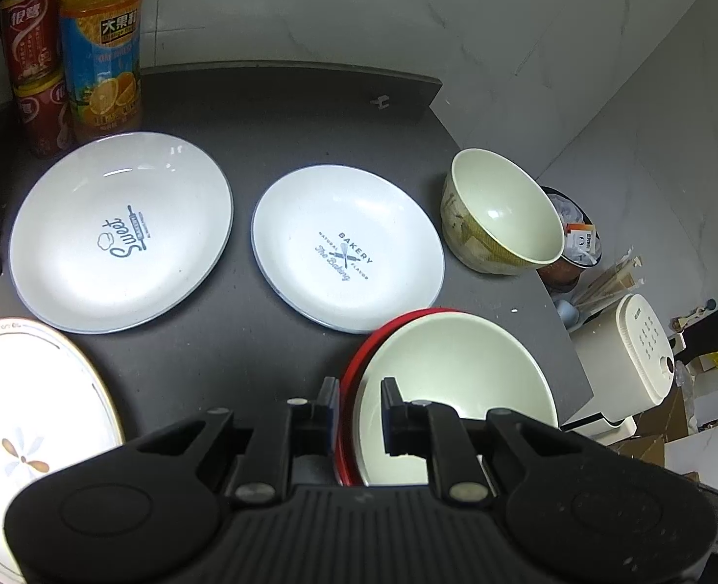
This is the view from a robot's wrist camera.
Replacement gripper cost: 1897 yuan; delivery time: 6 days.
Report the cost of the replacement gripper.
The replacement gripper costs 1897 yuan.
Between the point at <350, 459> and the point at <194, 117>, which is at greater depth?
the point at <194, 117>
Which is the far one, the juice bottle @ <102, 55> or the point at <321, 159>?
the point at <321, 159>
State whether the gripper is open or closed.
The gripper is open.
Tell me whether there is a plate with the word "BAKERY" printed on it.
Yes, one of the white plates has "BAKERY" printed on it.
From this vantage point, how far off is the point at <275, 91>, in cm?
40.4 centimetres
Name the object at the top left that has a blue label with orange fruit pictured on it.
A juice bottle
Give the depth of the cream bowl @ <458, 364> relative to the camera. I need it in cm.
24.5 centimetres
